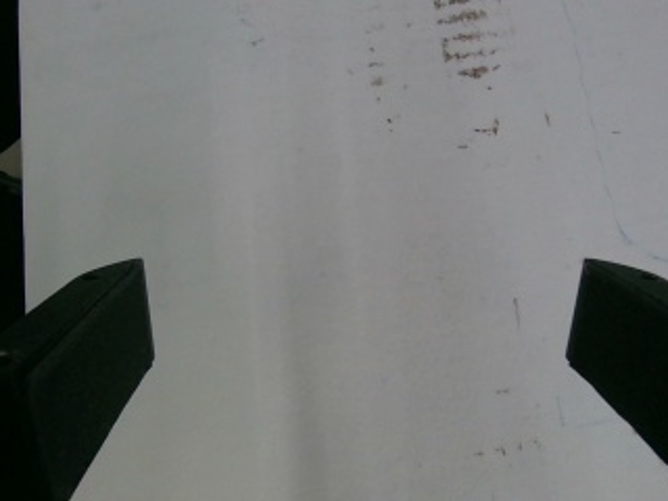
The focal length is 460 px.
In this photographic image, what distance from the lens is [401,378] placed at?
0.719 feet

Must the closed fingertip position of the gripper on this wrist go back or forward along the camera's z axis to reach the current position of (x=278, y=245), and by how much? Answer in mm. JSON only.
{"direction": "forward", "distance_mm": 112}

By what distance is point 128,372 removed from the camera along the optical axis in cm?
8.6

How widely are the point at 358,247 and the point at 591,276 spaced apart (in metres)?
0.14

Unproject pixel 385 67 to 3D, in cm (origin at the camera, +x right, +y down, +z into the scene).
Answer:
(2.7, -9.8, 24.5)

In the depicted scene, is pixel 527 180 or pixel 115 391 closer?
pixel 115 391

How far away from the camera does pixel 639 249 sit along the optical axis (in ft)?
0.79

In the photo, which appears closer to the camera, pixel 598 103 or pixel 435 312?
pixel 435 312

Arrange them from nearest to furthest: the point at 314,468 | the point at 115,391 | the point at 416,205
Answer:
the point at 115,391 < the point at 314,468 < the point at 416,205

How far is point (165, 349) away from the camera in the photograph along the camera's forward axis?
0.21 meters

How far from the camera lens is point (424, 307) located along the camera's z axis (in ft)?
0.74

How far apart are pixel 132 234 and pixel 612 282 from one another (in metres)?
0.20

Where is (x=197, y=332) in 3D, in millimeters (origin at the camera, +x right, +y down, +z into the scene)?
(-65, 39, 214)

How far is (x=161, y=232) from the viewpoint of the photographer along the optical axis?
0.22 metres

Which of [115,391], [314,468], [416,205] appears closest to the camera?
[115,391]

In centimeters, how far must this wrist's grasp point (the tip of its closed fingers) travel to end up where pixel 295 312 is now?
11.2

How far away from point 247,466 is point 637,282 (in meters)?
0.18

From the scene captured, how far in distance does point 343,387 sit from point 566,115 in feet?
0.62

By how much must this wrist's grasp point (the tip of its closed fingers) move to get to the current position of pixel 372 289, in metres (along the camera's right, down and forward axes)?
(0.014, 0.013, 0.112)

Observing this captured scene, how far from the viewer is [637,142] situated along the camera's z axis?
25.2 cm

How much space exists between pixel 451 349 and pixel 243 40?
19.3 cm

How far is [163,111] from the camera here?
0.23m

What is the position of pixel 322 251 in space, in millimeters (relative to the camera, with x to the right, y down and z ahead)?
(-6, 1, 226)

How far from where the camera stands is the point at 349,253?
227 millimetres

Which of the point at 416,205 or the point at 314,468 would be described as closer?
the point at 314,468

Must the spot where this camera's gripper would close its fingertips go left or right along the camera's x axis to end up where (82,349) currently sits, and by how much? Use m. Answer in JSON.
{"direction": "left", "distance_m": 0.045}

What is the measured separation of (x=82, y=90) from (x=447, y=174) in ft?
0.64
